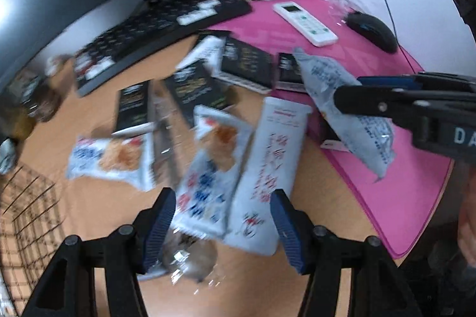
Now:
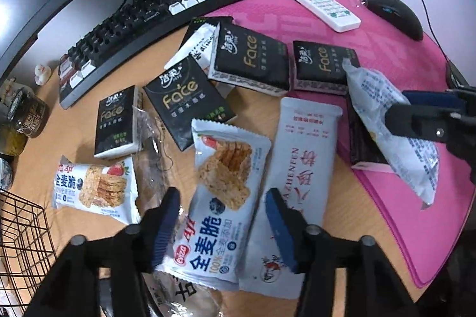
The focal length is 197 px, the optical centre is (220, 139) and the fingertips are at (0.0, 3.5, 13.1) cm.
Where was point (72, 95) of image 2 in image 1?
[88, 85]
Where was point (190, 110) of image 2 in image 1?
[198, 99]
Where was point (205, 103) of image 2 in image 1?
[210, 94]
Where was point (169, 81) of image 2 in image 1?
[183, 77]
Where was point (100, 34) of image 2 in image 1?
[117, 35]
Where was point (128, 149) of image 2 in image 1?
[144, 128]
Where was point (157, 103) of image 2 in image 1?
[172, 93]
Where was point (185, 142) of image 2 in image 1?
[192, 122]
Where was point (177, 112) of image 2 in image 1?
[188, 100]
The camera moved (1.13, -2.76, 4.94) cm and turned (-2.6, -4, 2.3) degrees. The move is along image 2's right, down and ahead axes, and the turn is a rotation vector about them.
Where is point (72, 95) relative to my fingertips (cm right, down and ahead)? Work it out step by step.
Match in image 1: (88, 85)
Lens distortion: too large to triangulate
Depth by eye ≈ 18.9 cm
Right of the camera ≈ -18.4 cm
Down from the camera ≈ -5.5 cm
Offset = (right, down, depth) − fingertips = (-18.4, -5.5, 18.9) − (0.0, 3.5, 13.1) = (-18.4, -9.0, 5.8) cm
Would the fingertips close on that exact spot? no
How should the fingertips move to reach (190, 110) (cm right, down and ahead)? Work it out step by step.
Match in image 1: (198, 99)
Lens distortion: small
Corrected for the turn = (198, 99) rotated by (2.6, 4, -2.3) degrees = (210, 90)
Shift in x = 210 − 190 = 20 px
Pixels from centre = 210 − 220 = -10 px
Depth = (focal length × move right − pixels from centre × move ahead) ÷ shift = (197 × 1.13 − (-10) × 4.94) ÷ 20 = (222.61 − (-49.4)) ÷ 20 = 272.01 ÷ 20 = 13.6 cm
Right of the camera = (x − centre x) × depth ÷ focal length = (190 − 220) × 13.6 ÷ 197 = -2.1 cm
Down from the camera = (y − centre y) × depth ÷ focal length = (110 − 139) × 13.6 ÷ 197 = -2.0 cm
Offset = (right, down, depth) − fingertips = (-2.1, -2.0, 13.6) − (0.0, 3.5, 13.1) = (-2.1, -5.5, 0.5) cm
Would the fingertips close on that exact spot? no
